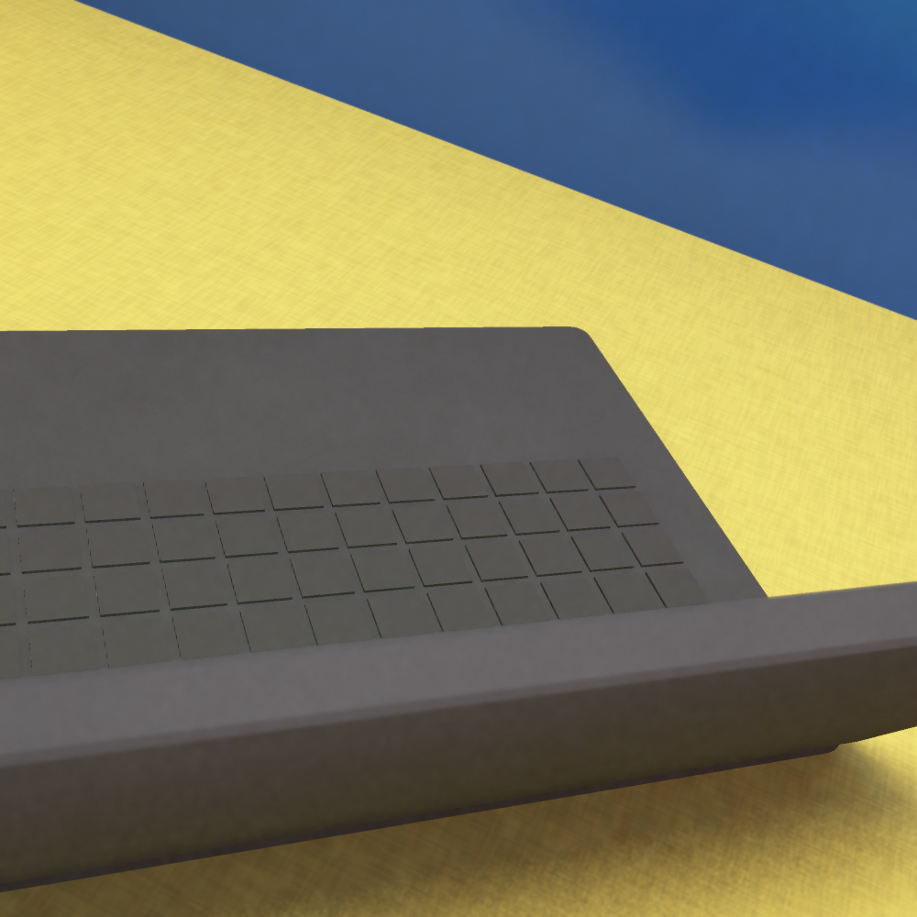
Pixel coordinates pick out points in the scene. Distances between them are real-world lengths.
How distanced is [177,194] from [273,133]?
0.289 ft

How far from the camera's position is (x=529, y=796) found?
1.096 feet

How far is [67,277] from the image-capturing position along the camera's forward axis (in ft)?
1.594

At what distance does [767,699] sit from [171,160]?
46.4cm

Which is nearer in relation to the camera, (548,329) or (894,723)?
(894,723)

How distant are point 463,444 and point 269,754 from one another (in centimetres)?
30.0

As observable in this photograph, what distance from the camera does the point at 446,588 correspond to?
37.9 centimetres

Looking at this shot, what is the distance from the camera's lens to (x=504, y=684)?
0.132 m

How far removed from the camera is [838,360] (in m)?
0.566

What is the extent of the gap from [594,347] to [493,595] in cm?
16.0

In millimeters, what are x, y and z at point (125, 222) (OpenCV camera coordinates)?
(-141, -100, 527)

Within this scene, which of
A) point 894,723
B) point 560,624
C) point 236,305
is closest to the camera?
point 560,624

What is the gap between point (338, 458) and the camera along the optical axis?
416 millimetres

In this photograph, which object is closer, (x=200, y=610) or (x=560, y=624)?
(x=560, y=624)

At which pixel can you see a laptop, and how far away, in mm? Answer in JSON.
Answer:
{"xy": [370, 539], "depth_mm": 387}

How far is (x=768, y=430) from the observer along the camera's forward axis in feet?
1.667

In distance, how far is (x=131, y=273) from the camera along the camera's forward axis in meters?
0.498

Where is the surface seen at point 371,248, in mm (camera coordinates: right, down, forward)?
(-39, -94, 554)
